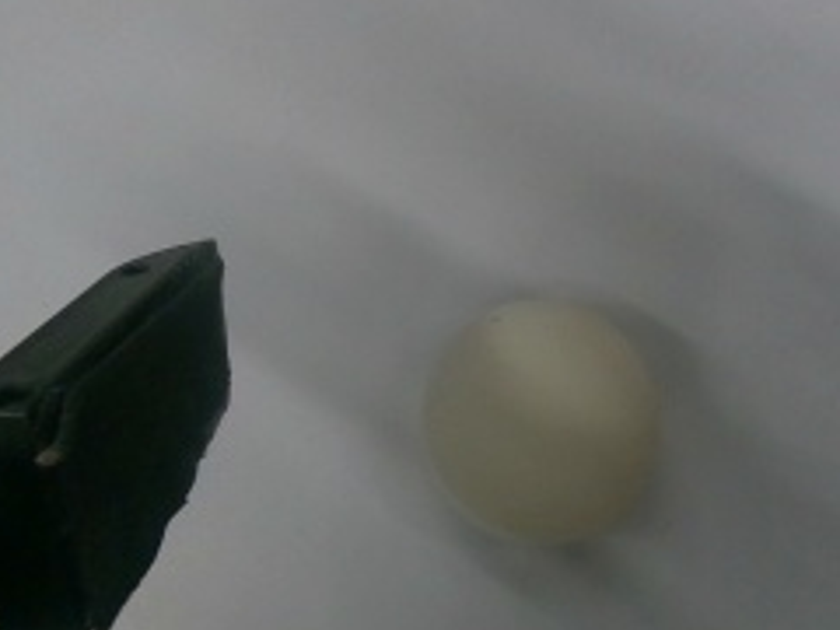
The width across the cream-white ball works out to 2 inches.
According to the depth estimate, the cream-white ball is 6 inches from the camera.
